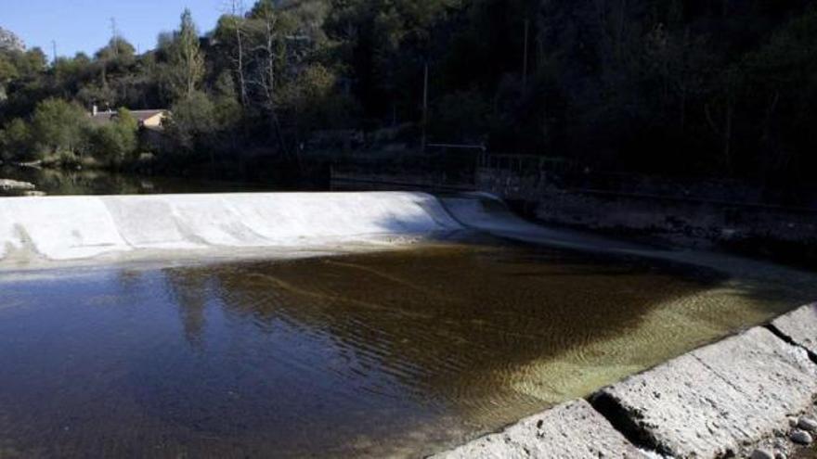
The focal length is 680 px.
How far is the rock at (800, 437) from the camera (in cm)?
554.3
